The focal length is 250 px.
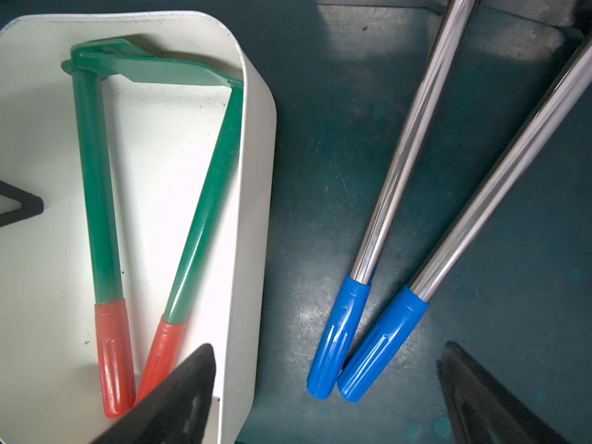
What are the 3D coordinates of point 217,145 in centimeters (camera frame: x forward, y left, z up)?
(25.1, 7.6, 6.9)

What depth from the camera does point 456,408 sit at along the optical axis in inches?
3.27

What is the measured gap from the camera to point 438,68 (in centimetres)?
19.0

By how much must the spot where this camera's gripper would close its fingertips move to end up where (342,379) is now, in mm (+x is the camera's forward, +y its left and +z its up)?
(141, -35, -90)

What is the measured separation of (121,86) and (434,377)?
0.431 m

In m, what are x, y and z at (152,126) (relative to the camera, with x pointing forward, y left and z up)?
(0.290, 0.156, 0.098)

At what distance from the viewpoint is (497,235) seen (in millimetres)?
202

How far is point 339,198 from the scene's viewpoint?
0.242m

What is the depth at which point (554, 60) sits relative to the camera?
18.4cm

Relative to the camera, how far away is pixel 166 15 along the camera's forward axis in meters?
0.191

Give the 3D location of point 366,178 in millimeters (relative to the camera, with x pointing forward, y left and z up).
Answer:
(234, -69, 39)

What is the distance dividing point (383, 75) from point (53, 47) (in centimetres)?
30.5

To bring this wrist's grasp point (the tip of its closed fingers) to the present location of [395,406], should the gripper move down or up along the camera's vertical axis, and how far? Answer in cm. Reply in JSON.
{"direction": "down", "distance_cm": 11.9}

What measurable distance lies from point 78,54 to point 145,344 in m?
0.284

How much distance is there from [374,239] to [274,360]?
0.536 feet

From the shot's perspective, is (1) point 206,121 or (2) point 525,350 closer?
(2) point 525,350

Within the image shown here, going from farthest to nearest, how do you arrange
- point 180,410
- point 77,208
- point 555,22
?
point 77,208
point 555,22
point 180,410

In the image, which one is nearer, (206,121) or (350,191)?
(350,191)

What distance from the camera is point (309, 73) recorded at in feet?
0.800

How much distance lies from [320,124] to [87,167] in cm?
23.8

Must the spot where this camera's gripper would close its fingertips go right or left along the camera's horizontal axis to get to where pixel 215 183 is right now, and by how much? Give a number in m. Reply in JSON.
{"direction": "left", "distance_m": 0.087}

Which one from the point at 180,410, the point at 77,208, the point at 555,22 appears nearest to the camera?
the point at 180,410

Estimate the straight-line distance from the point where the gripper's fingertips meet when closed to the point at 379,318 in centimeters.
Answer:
15.3

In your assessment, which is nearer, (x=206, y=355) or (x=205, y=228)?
(x=206, y=355)

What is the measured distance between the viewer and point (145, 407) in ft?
0.226

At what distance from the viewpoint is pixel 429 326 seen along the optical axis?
223mm

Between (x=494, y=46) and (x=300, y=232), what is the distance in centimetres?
23.1
